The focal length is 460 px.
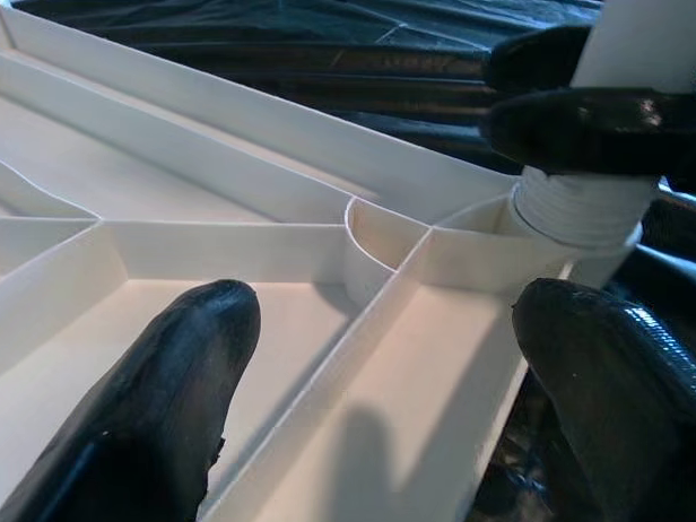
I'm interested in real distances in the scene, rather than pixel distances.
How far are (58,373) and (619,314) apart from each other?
16.3cm

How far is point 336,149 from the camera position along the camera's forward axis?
0.224 m

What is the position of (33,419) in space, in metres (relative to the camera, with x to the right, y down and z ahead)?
(-0.095, 0.048, 0.138)

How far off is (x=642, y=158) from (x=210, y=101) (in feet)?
0.683

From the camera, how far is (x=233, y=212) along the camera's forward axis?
0.212m

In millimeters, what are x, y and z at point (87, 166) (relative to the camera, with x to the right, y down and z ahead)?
(-134, -49, 237)

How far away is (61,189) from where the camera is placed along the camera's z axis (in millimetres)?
220

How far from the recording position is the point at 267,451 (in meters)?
0.117

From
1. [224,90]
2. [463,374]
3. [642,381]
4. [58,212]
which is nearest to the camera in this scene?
[642,381]

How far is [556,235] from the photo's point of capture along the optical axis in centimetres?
17.0

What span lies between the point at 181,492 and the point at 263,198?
158mm

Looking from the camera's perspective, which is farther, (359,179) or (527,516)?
(359,179)

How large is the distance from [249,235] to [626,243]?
14.4cm

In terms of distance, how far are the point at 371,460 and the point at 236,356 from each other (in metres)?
0.064

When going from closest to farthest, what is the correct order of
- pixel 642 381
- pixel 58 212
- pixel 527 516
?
pixel 642 381 → pixel 527 516 → pixel 58 212

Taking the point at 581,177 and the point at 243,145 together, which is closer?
the point at 581,177

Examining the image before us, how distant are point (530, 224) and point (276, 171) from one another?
0.109 metres

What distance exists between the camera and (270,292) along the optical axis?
0.183 meters

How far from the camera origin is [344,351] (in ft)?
0.467

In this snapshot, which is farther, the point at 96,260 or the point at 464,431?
the point at 96,260

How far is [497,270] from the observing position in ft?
0.571

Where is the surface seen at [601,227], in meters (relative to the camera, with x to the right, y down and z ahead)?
(0.092, -0.012, 0.164)

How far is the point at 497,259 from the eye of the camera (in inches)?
6.78
